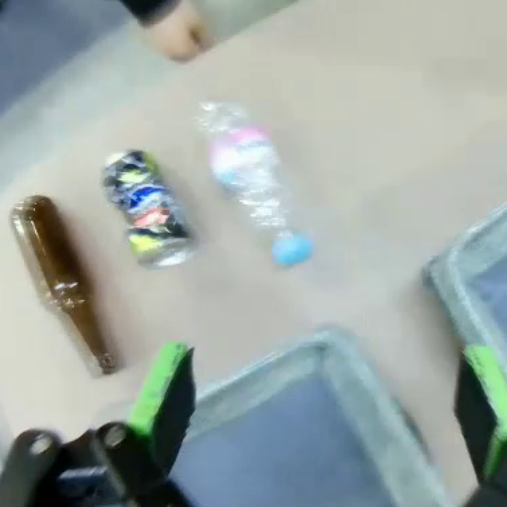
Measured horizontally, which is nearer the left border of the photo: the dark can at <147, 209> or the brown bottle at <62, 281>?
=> The brown bottle
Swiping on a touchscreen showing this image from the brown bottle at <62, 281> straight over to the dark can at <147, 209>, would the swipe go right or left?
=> Right
